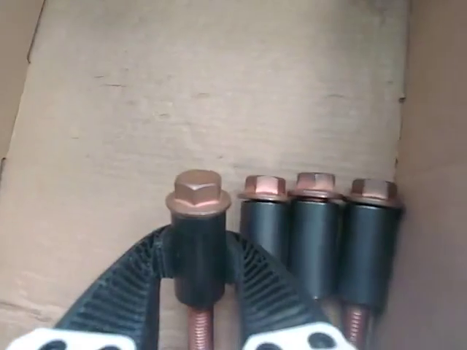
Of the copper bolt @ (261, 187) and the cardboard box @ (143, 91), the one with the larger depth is the cardboard box.
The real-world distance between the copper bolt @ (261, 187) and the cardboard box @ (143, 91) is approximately eighty-one millimetres.
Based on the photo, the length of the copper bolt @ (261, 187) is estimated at sixteen millimetres.
